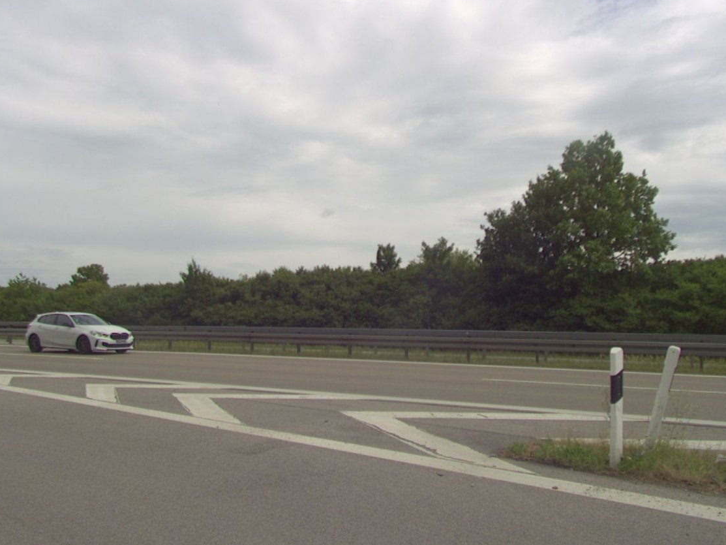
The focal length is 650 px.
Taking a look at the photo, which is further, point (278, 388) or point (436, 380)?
point (436, 380)

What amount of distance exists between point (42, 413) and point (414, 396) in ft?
19.1

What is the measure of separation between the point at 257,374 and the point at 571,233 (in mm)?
25609

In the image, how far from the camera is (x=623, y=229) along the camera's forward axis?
36414mm

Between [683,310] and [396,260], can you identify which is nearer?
[683,310]

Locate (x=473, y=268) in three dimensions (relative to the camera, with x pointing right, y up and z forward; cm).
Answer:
(711, 20, 4261)

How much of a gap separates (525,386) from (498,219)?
2862 centimetres

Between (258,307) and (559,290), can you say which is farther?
(258,307)

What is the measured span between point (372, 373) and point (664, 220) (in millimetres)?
28695

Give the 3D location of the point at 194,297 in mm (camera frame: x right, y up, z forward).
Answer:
(-13192, -1896, 50090)

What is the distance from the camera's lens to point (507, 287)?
43.3 m

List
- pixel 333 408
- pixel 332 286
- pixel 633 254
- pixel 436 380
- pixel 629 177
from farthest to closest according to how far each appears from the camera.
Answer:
pixel 332 286 → pixel 629 177 → pixel 633 254 → pixel 436 380 → pixel 333 408

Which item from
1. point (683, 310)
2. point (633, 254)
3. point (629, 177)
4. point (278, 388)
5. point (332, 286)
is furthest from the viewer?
point (332, 286)

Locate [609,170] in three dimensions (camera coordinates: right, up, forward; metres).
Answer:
(13.91, 5.58, 37.97)

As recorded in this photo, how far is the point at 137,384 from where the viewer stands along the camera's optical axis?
1270 cm

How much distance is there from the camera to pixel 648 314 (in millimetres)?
35502

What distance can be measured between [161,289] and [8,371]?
39223 millimetres

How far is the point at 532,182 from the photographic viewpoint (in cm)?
4021

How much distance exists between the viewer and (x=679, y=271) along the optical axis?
37696 mm

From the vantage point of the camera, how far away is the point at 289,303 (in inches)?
1824

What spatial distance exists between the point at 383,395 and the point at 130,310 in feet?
146

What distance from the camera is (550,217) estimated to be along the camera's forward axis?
4019cm

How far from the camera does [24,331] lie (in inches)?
908
